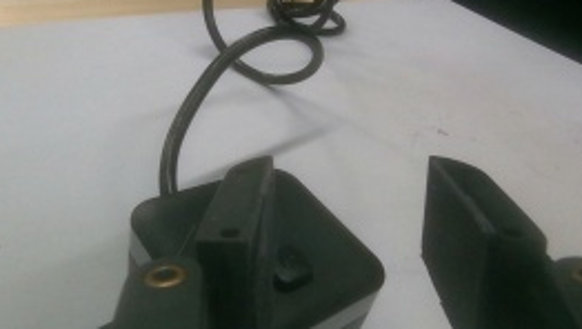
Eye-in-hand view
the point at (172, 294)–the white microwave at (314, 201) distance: not in the image
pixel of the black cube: (298, 276)
